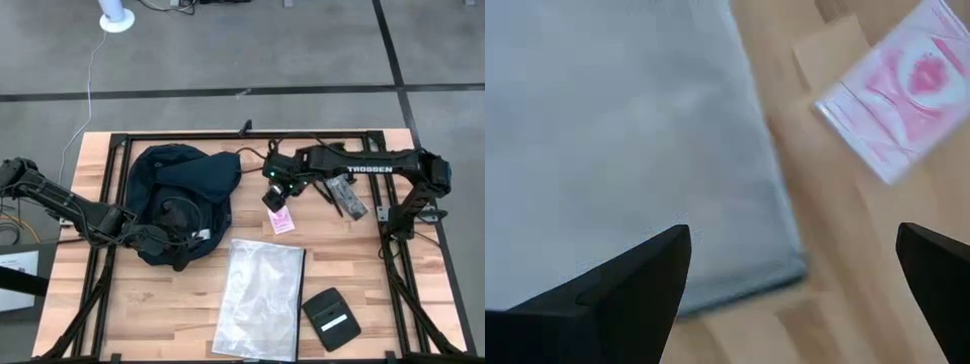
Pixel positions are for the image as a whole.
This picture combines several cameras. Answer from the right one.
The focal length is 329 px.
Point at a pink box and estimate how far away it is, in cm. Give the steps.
Location: (910, 91)
Endpoints: (874, 49), (949, 131)
Size in the image = √((949 - 874)² + (131 - 49)²) = 111 px
Physical size ≈ 6.5 cm
Distance from the camera = focal length · physical size / size in the image = 329 · 6.5 / 111 = 19.3 cm
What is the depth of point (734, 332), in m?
0.229
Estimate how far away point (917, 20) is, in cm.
18.2
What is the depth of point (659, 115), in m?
0.199
